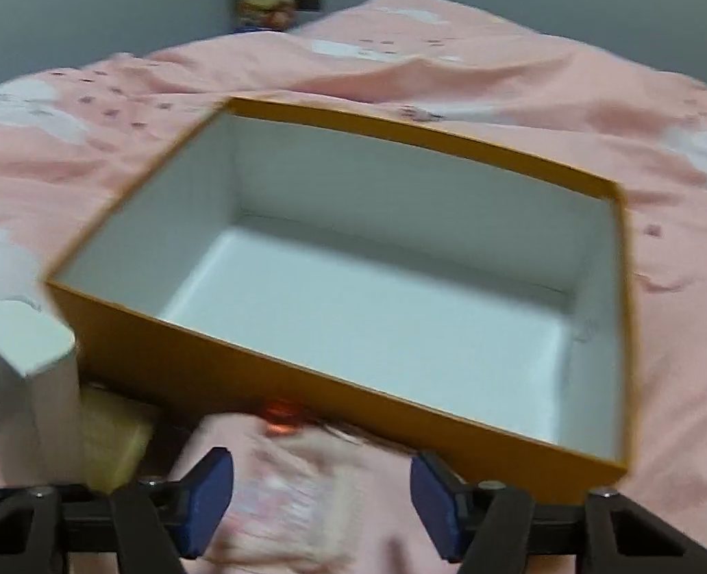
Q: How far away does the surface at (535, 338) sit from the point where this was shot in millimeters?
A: 363
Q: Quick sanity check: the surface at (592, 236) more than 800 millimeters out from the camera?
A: No
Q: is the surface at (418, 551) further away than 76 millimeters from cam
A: Yes
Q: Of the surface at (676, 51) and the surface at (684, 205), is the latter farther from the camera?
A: No
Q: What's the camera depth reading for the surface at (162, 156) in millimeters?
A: 325
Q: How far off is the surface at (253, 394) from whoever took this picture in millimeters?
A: 232
